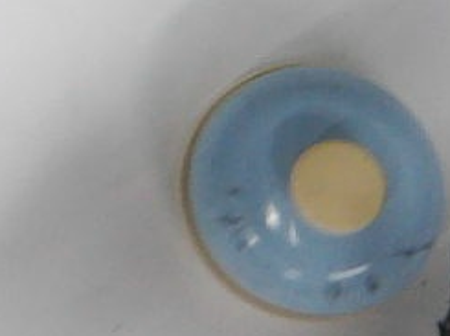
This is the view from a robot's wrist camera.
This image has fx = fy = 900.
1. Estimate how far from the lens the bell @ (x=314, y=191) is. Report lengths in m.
0.19
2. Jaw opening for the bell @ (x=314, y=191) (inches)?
2
